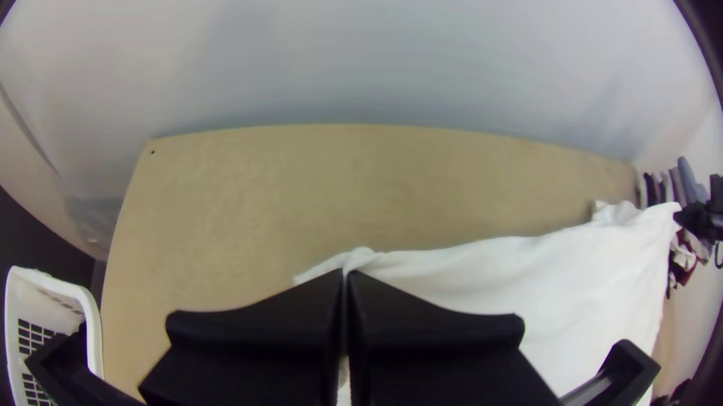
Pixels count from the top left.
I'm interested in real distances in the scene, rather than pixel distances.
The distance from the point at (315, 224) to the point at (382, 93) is 0.197 m.
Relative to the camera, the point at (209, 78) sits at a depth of 0.264 m.
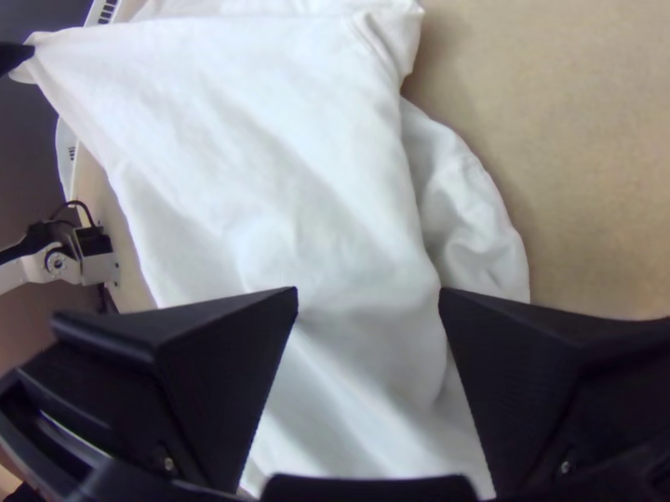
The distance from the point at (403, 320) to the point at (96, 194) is 0.534 m.
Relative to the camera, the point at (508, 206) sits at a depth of 0.131 m.
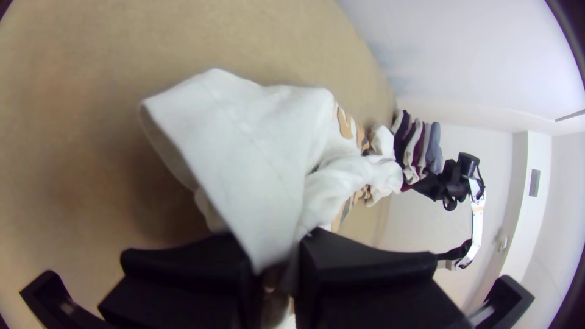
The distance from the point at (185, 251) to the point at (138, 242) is 0.084 m.
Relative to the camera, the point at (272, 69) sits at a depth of 0.184 m.
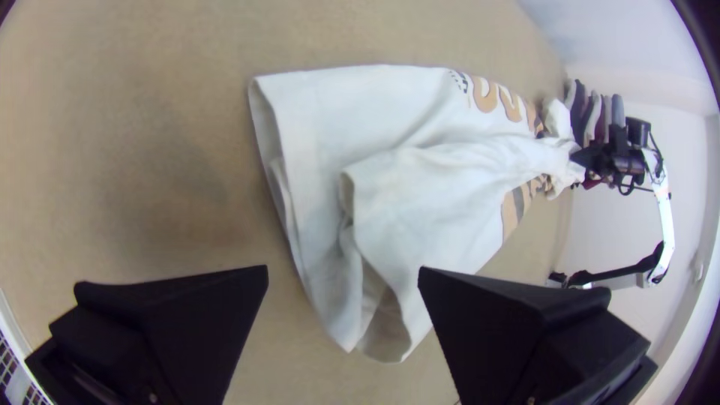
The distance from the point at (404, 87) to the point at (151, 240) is 0.174 m.
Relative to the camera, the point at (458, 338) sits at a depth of 0.074 m.
